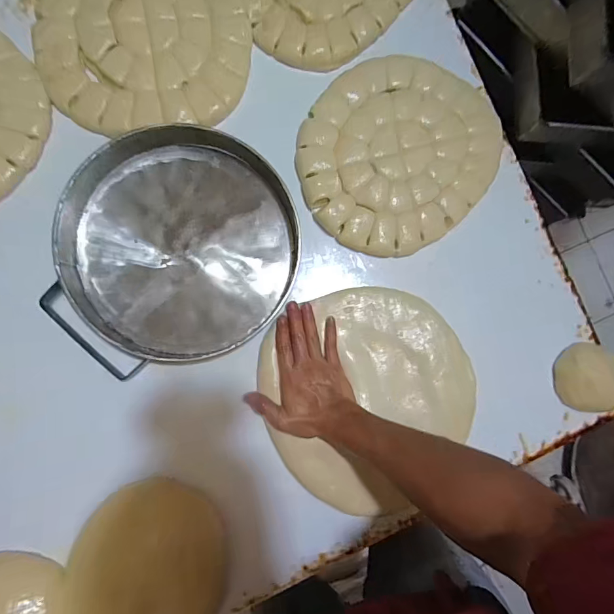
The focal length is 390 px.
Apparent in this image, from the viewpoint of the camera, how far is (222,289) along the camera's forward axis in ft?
1.883

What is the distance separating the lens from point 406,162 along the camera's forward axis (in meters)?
0.592

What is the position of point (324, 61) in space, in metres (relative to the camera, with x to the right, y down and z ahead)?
(0.027, -0.377, 0.594)

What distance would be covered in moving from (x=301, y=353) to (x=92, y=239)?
338 mm

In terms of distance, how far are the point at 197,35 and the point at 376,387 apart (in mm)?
578

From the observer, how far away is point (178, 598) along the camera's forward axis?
48.7 centimetres

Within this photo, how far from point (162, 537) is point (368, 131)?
62.9cm

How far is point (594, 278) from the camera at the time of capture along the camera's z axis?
149.9 centimetres

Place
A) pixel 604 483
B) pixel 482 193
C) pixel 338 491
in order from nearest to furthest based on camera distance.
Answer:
pixel 338 491 < pixel 482 193 < pixel 604 483

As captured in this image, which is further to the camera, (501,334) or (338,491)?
(501,334)

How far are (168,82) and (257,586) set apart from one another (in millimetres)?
740

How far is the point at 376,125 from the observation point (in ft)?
1.935

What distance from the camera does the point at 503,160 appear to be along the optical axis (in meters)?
0.629

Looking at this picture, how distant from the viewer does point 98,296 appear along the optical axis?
55.0cm

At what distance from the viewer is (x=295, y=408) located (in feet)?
1.714

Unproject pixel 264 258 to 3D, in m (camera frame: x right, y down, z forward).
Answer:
(-0.065, -0.074, 0.585)

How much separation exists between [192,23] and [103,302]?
42.5 cm

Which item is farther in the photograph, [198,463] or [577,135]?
[577,135]

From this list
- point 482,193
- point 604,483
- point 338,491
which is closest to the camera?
point 338,491

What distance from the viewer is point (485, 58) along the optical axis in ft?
2.144

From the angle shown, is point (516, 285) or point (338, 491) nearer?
point (338, 491)

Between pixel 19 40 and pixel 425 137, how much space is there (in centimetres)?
59.7

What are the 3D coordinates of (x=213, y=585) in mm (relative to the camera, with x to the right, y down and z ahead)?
(-128, 378, 526)
